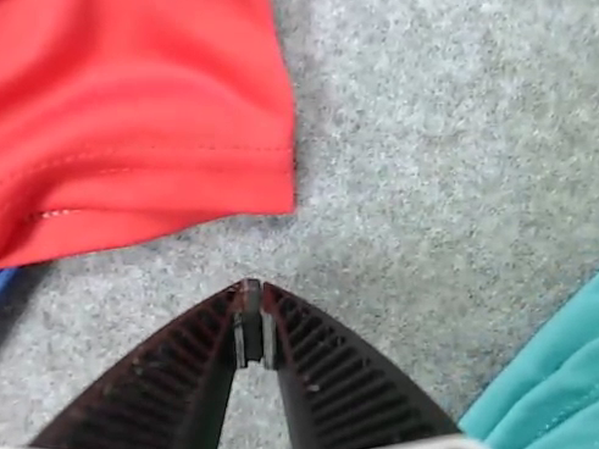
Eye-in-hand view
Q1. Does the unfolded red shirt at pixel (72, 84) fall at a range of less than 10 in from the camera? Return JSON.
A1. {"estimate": true}

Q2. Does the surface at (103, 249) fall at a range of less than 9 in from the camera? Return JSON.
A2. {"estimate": true}

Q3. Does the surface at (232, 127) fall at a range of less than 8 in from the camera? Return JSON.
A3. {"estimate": true}

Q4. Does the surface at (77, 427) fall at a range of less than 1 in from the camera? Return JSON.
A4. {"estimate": false}

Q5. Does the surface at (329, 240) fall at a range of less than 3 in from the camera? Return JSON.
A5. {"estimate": false}

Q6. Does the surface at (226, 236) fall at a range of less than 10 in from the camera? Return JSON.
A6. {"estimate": true}

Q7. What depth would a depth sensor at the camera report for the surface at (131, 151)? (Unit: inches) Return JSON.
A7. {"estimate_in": 5.0}

